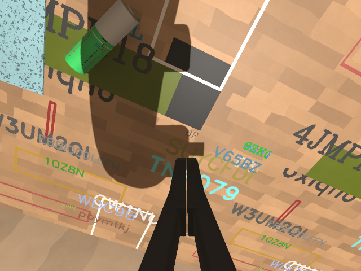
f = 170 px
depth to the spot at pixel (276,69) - 0.167 m
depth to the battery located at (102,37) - 0.144 m
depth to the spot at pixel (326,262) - 0.285 m
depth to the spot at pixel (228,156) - 0.210 m
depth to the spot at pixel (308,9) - 0.147 m
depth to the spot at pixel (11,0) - 0.152 m
